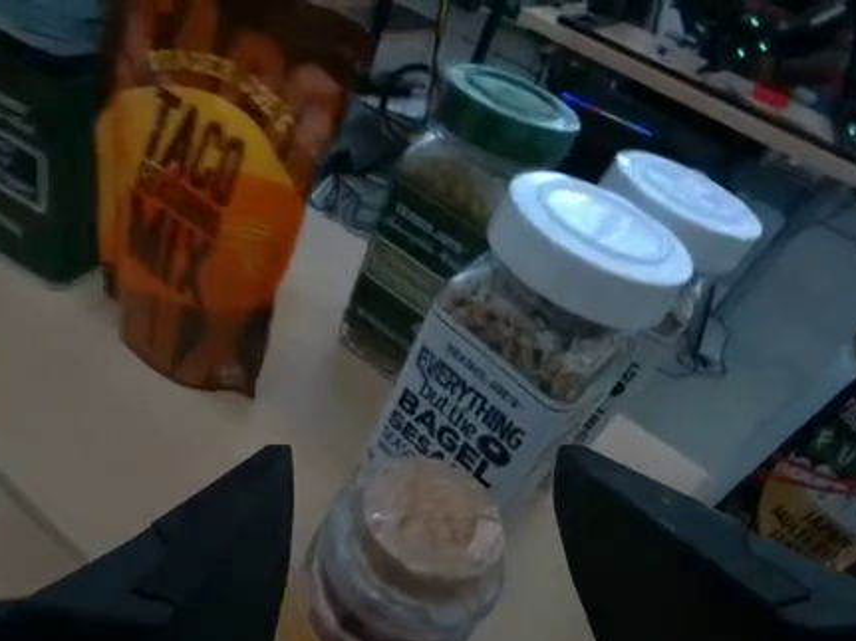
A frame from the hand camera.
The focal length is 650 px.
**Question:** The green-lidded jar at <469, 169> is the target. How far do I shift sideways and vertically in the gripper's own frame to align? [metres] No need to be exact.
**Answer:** right: 0.02m and up: 0.04m

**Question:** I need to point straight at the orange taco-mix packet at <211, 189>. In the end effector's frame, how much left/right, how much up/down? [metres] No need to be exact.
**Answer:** left: 0.05m and up: 0.04m

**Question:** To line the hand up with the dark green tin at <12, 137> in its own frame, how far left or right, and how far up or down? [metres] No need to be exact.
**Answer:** left: 0.12m and up: 0.05m

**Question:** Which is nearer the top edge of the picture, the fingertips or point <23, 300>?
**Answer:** point <23, 300>

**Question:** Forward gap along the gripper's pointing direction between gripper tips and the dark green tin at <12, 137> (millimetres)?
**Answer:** 114mm

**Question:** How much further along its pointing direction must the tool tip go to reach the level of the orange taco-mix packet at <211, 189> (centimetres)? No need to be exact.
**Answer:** 8cm

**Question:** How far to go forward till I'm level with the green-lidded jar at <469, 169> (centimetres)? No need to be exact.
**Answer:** 10cm

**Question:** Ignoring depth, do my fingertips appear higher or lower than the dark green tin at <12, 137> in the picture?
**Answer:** lower

